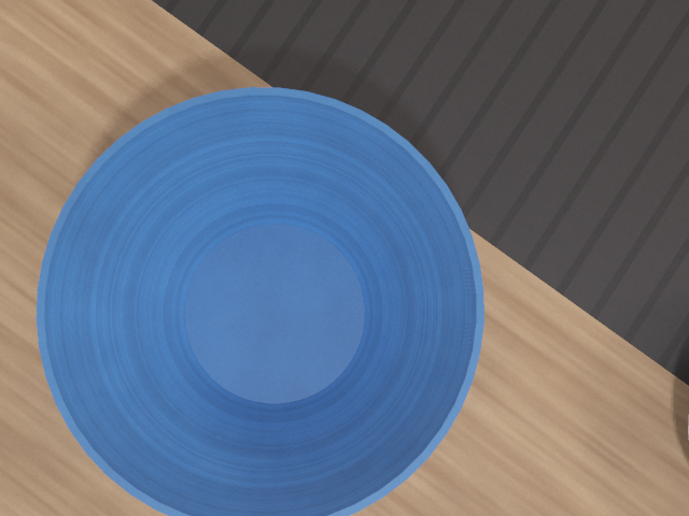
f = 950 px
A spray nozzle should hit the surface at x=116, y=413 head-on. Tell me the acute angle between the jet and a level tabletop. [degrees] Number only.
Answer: 27
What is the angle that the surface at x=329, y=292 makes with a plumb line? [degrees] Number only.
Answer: 90
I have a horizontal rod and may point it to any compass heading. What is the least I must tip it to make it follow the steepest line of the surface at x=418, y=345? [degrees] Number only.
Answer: 59
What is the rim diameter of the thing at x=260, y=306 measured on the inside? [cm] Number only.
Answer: 14.4
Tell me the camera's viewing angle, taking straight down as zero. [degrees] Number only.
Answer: 5
